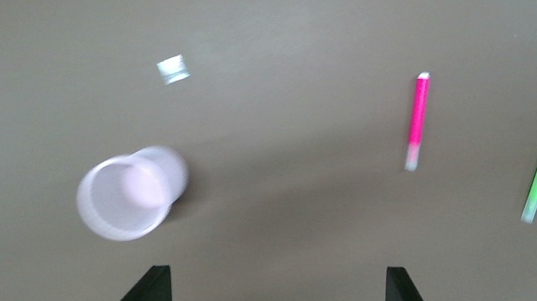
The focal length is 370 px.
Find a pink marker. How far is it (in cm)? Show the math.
Pixel: (419, 109)
Edges: (411, 171), (424, 72)
Size in pixels = sqrt((424 - 411)^2 + (171 - 72)^2) = 100 px
Physical size: about 13.7 cm
Distance from the camera = focal length * physical size / size in pixels = 370 * 13.7 / 100 = 50.7 cm
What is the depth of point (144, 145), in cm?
47.4
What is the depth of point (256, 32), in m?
0.466
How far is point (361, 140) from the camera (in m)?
0.499
